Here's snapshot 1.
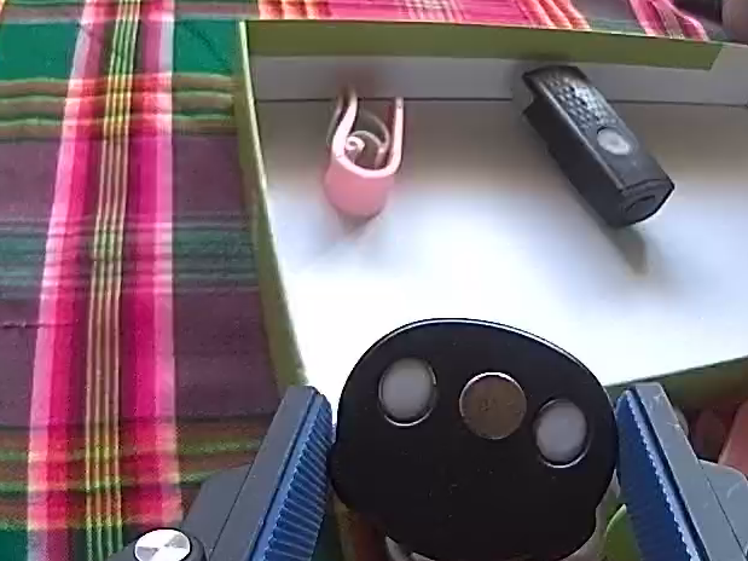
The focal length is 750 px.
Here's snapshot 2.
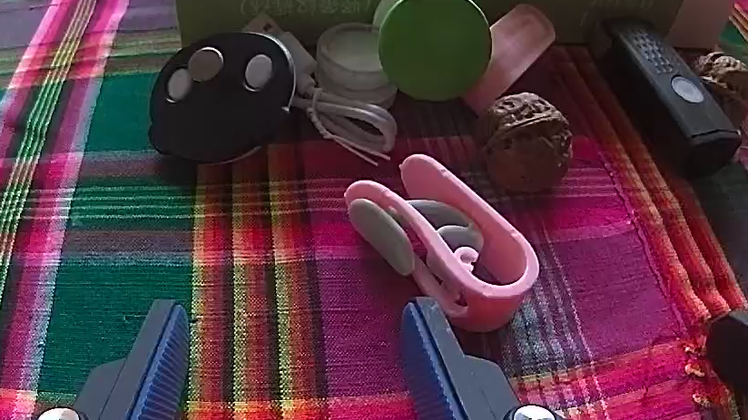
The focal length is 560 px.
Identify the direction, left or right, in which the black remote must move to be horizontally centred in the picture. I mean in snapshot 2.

Left

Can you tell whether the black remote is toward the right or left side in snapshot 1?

Right

